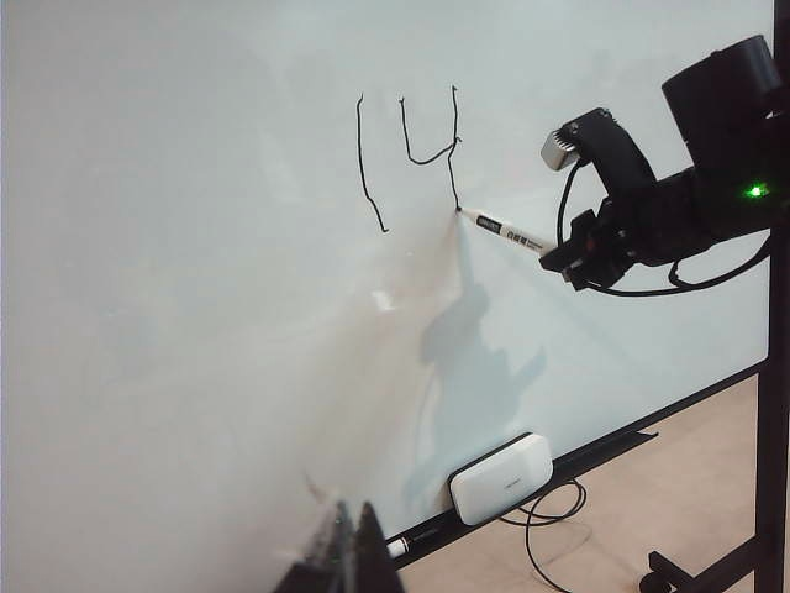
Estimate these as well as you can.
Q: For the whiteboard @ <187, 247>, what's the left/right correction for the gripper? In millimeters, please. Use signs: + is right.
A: -176
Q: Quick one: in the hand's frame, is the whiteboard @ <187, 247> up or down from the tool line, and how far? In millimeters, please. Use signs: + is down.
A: 110
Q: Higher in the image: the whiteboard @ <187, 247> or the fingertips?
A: the whiteboard @ <187, 247>
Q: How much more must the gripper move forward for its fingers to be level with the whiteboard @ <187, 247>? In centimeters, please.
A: 36.2
